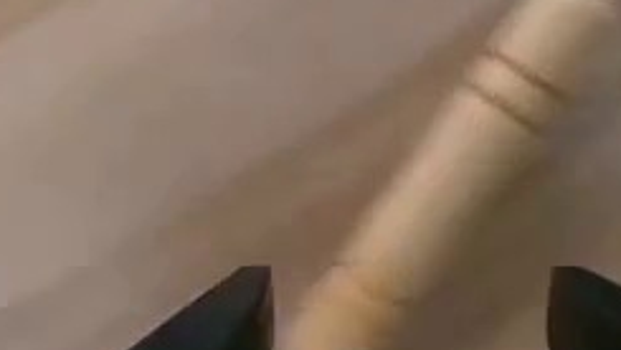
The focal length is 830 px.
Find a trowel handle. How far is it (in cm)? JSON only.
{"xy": [480, 145], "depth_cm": 16.0}
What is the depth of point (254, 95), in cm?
17.7
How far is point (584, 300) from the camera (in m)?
0.094
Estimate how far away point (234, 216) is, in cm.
18.0
